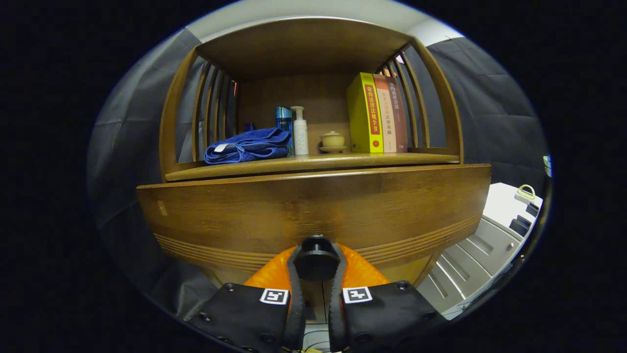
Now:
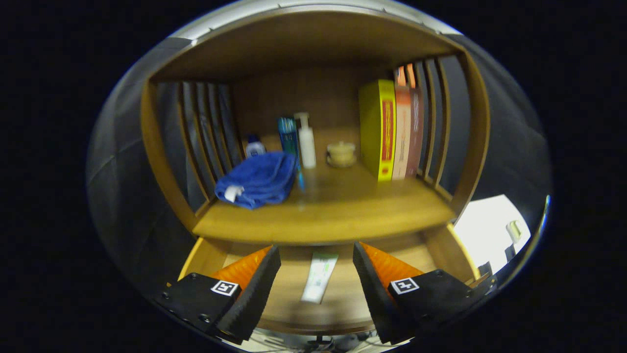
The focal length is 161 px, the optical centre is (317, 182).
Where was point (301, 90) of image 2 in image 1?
[299, 90]
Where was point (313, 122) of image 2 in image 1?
[307, 117]
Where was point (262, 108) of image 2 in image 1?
[264, 104]
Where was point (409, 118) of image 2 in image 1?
[389, 98]
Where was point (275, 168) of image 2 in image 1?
[269, 133]
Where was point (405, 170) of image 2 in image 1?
[395, 143]
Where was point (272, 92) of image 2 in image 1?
[274, 91]
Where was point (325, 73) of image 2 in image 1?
[318, 79]
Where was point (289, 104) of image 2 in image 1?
[287, 101]
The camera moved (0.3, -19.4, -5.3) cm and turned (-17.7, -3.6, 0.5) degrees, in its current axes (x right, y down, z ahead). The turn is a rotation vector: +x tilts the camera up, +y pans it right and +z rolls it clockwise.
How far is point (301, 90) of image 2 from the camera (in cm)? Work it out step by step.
Same point in image 1: (299, 90)
Lens distortion: too large to triangulate
Depth ~ 40.7 cm
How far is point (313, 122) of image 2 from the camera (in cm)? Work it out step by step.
Same point in image 1: (307, 117)
Lens distortion: too large to triangulate
Depth ~ 46.4 cm
